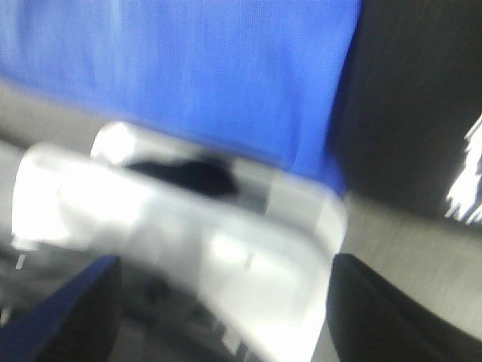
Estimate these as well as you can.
Align with the towel at column 193, row 72: left or right?
Answer:
left
Tell me how far into the scene the towel at column 193, row 72 sits, measured from the camera.
Answer:
10.4 in
